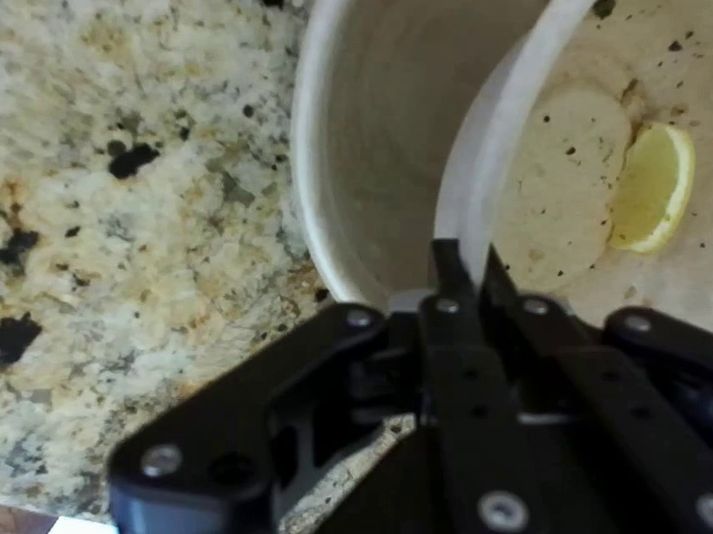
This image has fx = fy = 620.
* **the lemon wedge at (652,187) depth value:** 9.8in
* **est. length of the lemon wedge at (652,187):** 2.1in
